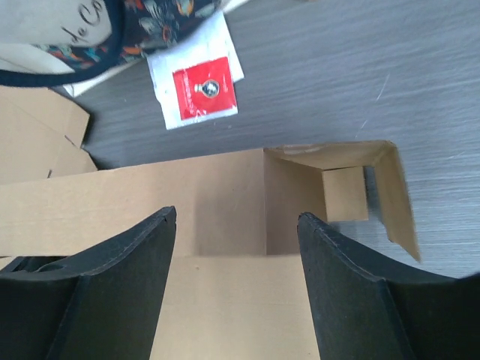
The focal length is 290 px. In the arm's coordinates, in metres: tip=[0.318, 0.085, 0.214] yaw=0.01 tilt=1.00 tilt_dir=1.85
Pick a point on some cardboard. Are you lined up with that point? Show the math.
Cardboard: at (241, 202)
Where the gripper would land if lowered vertically: (246, 214)
Error right in the picture ≈ -0.004 m
Error up in the picture ≈ 0.006 m
Picture right, in the arm's axes = (cos(yaw), sin(yaw)) = (cos(0.01), sin(0.01)) = (1.000, 0.010)
Picture up, in the arm's axes = (-sin(yaw), cos(yaw)) = (-0.010, 1.000)
Move = error right · picture right + error up · picture up = -0.004 · (1.000, 0.010) + 0.006 · (-0.010, 1.000) = (-0.004, 0.006) m
New position = tip + move = (0.318, 0.085) + (-0.004, 0.006) = (0.314, 0.091) m
Distance to move = √((-0.004)² + 0.006²) = 0.007 m
Lined up (within 0.02 m)? 0.007 < 0.02, so yes
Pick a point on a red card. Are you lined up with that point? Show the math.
Red card: at (204, 85)
Where the gripper would land if lowered vertically: (246, 214)
Error right in the picture ≈ -0.122 m
Error up in the picture ≈ 0.152 m
Picture right, in the arm's axes = (cos(yaw), sin(yaw)) = (cos(0.01), sin(0.01)) = (1.000, 0.010)
Picture up, in the arm's axes = (-sin(yaw), cos(yaw)) = (-0.010, 1.000)
Move = error right · picture right + error up · picture up = -0.122 · (1.000, 0.010) + 0.152 · (-0.010, 1.000) = (-0.124, 0.151) m
New position = tip + move = (0.318, 0.085) + (-0.124, 0.151) = (0.194, 0.236) m
Distance to move = √((-0.124)² + 0.151²) = 0.195 m
Lined up (within 0.02 m)? 0.195 ≥ 0.02, so no
